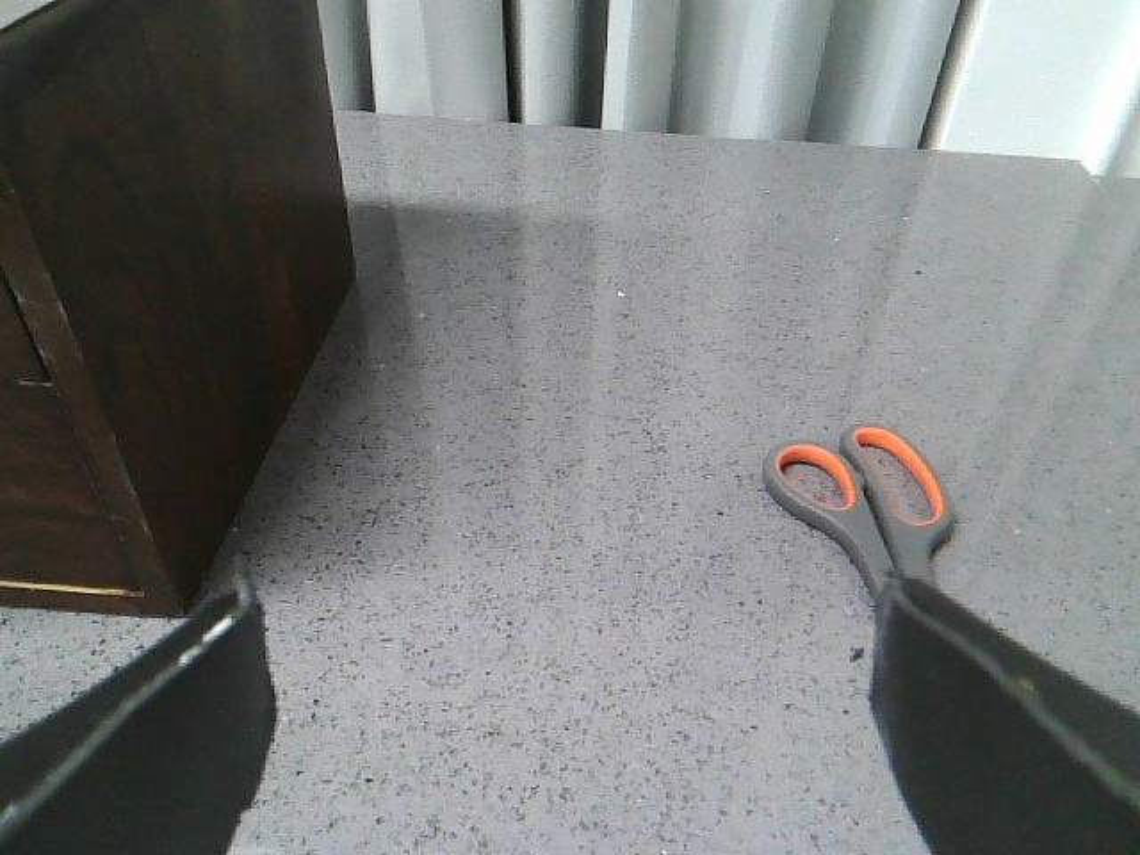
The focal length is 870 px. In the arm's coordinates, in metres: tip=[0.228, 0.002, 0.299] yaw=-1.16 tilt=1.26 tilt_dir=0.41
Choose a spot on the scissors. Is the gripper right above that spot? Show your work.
Scissors: at (893, 544)
Going straight down, the gripper lands: below the image
Gap right in the image ≈ 0.134 m
Gap up in the image ≈ 0.176 m
Image right, in the arm's axes = (cos(yaw), sin(yaw)) = (cos(-1.16), sin(-1.16)) = (0.399, -0.917)
Image up, in the arm's axes = (-sin(yaw), cos(yaw)) = (0.917, 0.399)
Move = gap right × image right + gap up × image up = 0.134 × (0.399, -0.917) + 0.176 × (0.917, 0.399) = (0.215, -0.053) m
Goal = tip + move = (0.228, 0.002) + (0.215, -0.053) = (0.443, -0.051) m
Distance to move = √(0.215² + (-0.053)²) = 0.221 m
Lined up (within 0.02 m)? 0.221 ≥ 0.02, so no
